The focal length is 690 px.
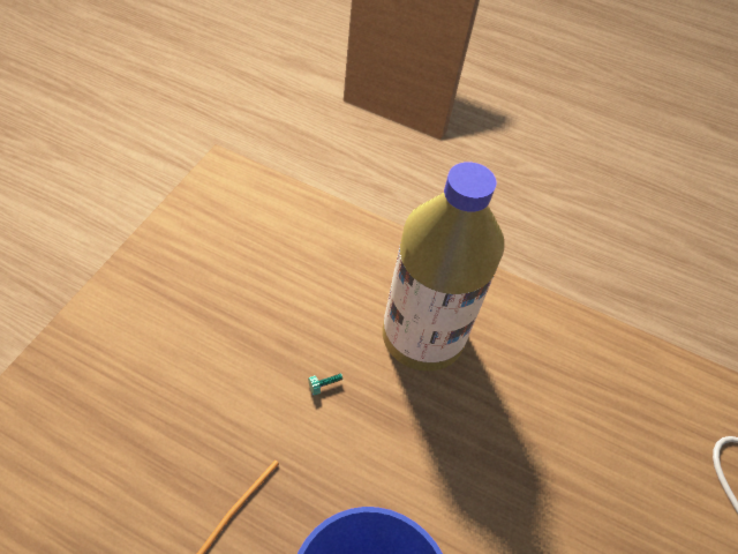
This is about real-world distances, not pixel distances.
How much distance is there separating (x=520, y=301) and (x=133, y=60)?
1.569m

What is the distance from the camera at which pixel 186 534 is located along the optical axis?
469 mm

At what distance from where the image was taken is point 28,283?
4.603ft

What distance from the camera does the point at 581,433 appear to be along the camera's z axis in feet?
1.785

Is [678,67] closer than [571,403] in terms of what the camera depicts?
No

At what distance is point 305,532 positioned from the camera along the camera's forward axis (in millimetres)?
479

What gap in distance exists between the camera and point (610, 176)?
174.8cm

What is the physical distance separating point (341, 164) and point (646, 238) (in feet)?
2.400

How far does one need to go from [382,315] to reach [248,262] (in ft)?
0.418

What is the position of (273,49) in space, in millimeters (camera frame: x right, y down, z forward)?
(-266, -635, 1920)

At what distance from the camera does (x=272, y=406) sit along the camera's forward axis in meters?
0.530

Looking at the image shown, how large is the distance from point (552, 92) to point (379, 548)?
1706mm

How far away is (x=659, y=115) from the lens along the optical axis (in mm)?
1899

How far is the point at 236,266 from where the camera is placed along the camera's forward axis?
60.4 cm

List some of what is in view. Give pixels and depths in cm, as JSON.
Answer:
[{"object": "bolt", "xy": [323, 382], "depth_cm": 53.6}, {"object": "bottle", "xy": [443, 271], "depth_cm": 45.6}]

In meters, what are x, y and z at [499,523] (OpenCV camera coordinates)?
(0.093, 0.175, 0.497)
